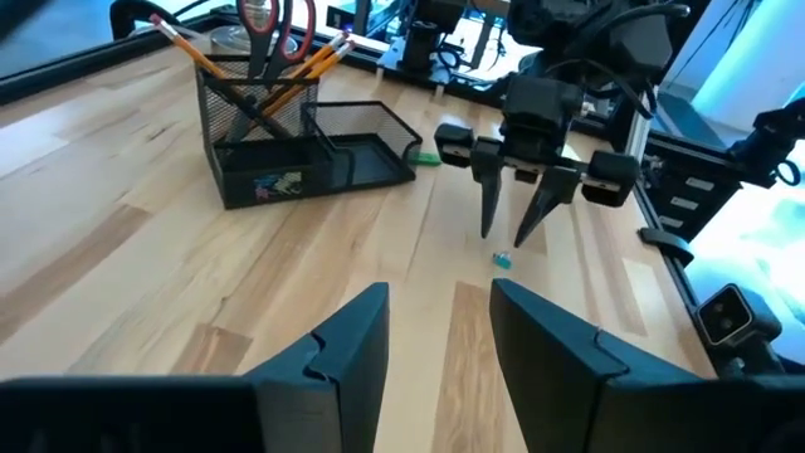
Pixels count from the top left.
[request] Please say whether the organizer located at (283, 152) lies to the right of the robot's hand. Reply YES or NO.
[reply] NO.
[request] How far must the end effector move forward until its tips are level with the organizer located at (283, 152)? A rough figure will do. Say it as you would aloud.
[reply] Thirty-three centimetres.
